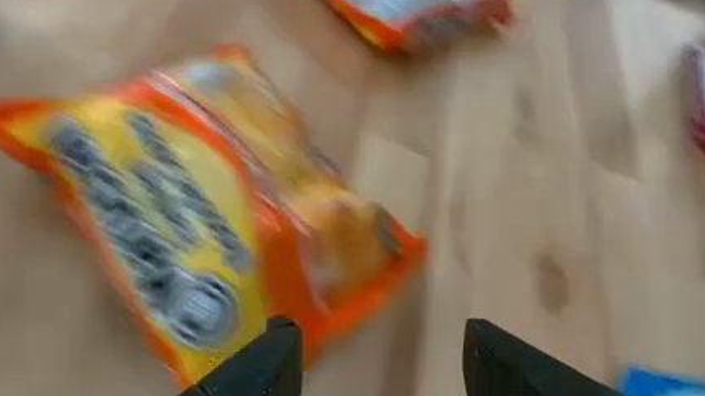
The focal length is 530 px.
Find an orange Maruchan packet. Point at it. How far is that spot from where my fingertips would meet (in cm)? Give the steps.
Where the fingertips would meet: pixel (391, 344), depth ≈ 11.0 cm
Orange Maruchan packet: pixel (237, 239), depth ≈ 18.0 cm
Forward = object depth - fingertip depth = 18.0 - 11.0 = 7.0 cm
Right of the fingertips ≈ -4.5 cm
Down from the fingertips ≈ -2.3 cm
Total distance = √(forward² + right² + down²) = √(7.0² + (-4.5)² + (-2.3)²) = 8.6 cm
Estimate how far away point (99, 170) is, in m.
0.182
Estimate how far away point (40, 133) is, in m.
0.188
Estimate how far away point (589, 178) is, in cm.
31.6
